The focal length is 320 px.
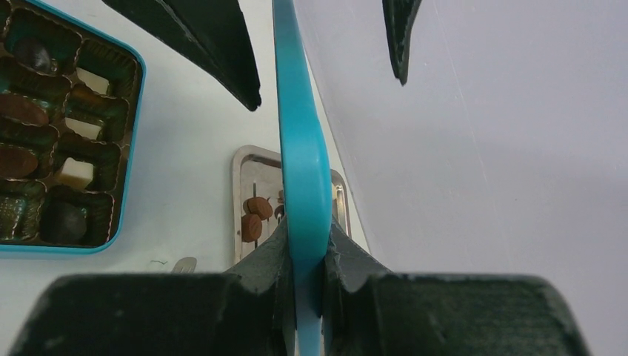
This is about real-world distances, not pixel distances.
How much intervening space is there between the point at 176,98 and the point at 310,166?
13.62 inches

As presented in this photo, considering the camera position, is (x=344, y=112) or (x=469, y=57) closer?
(x=469, y=57)

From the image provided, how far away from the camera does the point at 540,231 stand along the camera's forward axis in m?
0.500

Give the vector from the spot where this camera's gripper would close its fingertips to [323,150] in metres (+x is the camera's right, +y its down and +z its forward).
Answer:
(0.004, -0.024, -0.065)

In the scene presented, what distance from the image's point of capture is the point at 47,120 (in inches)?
9.85

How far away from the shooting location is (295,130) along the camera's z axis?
86 millimetres

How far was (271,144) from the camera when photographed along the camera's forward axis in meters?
0.486

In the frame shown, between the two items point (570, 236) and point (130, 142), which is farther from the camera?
point (570, 236)

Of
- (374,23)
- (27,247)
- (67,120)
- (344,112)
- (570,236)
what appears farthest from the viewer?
(344,112)

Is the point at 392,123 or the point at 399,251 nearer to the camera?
the point at 392,123

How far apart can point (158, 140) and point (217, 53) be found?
249 mm

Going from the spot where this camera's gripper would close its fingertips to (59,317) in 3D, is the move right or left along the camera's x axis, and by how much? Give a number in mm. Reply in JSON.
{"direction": "left", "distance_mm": 24}

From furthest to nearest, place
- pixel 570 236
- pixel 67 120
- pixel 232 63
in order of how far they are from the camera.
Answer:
pixel 570 236 → pixel 67 120 → pixel 232 63

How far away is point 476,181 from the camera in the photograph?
53.3 centimetres

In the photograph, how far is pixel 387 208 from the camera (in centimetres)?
63.1

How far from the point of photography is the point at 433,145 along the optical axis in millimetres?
557

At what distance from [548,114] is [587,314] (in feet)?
1.032

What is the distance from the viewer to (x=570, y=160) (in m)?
0.459

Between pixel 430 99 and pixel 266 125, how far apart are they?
28.1cm

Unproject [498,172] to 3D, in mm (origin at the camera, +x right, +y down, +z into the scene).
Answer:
(300, -11, 512)

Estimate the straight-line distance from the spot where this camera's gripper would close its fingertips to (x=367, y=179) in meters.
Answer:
0.504

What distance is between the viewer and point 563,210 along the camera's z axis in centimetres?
47.7

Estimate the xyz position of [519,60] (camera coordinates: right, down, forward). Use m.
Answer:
(0.302, -0.173, 0.463)

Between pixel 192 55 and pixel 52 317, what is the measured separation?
0.121 m

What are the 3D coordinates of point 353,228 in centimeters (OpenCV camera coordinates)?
(8.0, 9.5, 62.1)

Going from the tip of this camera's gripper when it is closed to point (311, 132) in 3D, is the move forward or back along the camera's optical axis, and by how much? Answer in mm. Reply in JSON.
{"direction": "back", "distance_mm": 64}

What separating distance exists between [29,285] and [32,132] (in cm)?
11.6
